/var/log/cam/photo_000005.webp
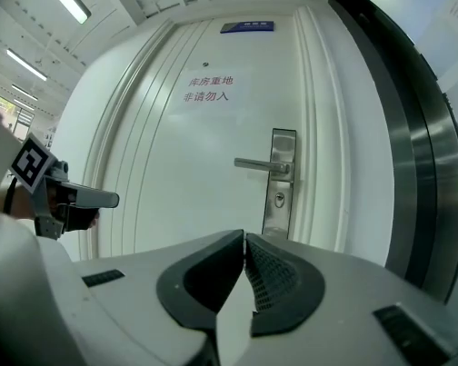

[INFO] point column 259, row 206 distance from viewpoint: 14.3 in.
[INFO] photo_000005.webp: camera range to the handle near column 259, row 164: 12.0 in.
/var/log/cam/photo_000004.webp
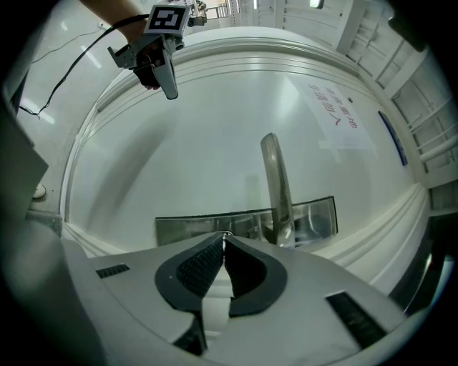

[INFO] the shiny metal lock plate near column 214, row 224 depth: 6.3 in.
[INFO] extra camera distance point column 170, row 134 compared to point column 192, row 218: 2.2 in.
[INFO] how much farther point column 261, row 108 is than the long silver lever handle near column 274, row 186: 4.3 in.
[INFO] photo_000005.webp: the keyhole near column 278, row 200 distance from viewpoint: 13.5 in.
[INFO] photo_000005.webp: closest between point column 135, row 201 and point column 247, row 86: Point column 247, row 86.
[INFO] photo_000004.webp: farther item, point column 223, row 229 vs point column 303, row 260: Point column 223, row 229.
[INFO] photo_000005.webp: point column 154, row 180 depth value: 18.2 in.
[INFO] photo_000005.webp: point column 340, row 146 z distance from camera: 10.5 in.
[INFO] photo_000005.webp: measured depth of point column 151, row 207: 17.9 in.
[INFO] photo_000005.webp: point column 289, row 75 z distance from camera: 14.8 in.
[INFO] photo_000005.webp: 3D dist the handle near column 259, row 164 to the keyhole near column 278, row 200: 4.4 in.
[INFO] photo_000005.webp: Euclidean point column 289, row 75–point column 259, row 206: 18.8 in.
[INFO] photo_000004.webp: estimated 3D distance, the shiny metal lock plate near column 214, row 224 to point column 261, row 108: 10.2 in.
